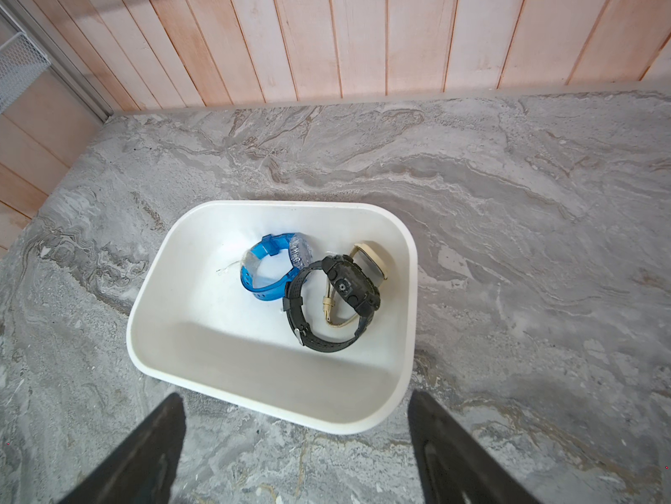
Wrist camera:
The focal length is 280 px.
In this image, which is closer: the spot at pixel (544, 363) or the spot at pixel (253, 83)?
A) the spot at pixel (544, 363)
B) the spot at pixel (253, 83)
A
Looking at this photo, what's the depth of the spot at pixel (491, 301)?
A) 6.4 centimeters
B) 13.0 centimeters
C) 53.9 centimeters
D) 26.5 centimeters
D
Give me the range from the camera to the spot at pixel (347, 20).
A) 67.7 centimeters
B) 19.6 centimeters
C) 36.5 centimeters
C
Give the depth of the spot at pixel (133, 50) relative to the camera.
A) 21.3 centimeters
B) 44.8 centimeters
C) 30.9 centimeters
B
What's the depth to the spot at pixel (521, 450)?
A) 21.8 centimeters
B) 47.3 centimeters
A
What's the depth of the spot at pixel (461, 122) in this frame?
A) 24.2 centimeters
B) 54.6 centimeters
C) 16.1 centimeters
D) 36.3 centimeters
D
